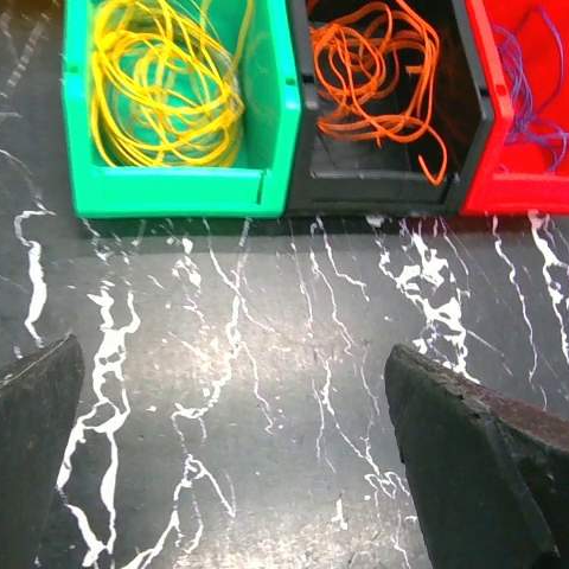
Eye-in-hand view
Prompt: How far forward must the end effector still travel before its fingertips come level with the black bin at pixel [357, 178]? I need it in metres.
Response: 0.166 metres.

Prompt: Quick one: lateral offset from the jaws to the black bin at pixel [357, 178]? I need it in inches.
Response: Right: 2.9 inches.

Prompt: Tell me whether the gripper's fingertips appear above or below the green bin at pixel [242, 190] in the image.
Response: Below.

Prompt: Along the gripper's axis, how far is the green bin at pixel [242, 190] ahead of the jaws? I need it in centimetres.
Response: 15.2 centimetres.

